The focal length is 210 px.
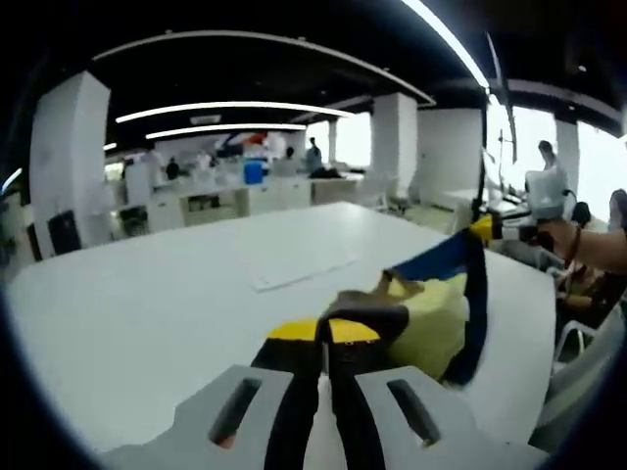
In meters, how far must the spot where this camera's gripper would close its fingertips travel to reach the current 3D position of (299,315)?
0.262

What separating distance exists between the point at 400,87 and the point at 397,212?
2793 mm

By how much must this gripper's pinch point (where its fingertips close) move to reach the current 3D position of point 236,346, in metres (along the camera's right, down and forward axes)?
(-0.134, 0.135, 0.152)

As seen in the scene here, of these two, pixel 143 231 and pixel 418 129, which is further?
pixel 418 129

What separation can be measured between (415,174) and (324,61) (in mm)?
2674

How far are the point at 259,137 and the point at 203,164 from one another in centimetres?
182.6

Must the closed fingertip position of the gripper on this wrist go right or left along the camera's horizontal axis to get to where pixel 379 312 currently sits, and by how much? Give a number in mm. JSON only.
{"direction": "right", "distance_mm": 40}

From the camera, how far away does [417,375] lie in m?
0.056

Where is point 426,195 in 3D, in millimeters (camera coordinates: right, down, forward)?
(2587, -863, 4625)

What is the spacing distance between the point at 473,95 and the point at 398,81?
5.971 ft

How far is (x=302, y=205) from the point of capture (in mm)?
2582

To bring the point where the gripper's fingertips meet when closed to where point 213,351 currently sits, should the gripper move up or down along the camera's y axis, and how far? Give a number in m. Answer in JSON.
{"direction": "down", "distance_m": 0.141}

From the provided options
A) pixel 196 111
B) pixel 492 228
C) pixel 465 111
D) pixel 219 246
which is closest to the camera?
pixel 492 228

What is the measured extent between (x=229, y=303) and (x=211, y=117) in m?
6.267

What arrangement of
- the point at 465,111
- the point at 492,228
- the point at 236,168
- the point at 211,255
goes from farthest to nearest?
the point at 465,111
the point at 236,168
the point at 211,255
the point at 492,228

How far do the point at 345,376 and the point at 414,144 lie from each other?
502.2 centimetres

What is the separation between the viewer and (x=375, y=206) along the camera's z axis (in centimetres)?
270.5

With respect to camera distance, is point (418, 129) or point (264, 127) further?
point (264, 127)

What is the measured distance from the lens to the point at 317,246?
66.3 cm

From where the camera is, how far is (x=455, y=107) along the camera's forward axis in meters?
3.480

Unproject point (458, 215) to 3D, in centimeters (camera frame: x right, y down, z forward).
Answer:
(145.8, -15.5, 188.1)

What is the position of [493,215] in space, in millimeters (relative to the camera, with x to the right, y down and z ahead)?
(302, -25, 274)

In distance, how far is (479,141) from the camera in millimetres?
3264

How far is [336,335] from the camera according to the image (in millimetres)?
89

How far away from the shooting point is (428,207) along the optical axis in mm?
4656

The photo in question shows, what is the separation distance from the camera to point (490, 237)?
10.25 inches

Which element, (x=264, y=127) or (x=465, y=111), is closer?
(x=465, y=111)
